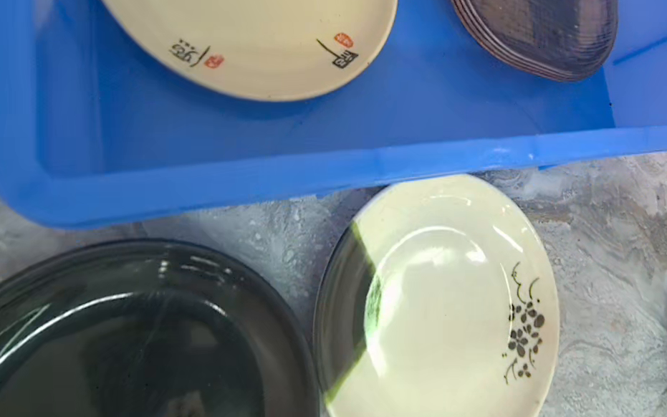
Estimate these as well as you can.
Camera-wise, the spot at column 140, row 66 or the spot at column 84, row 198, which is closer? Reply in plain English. The spot at column 84, row 198 is nearer the lens.
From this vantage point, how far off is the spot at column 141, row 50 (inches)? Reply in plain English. Maybe 10 inches.
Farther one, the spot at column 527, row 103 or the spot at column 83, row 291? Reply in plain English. The spot at column 527, row 103, it's more distant.
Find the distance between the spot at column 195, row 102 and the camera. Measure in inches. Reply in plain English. That's 10 inches.
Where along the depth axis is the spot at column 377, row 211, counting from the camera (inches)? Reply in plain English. Roughly 10 inches.
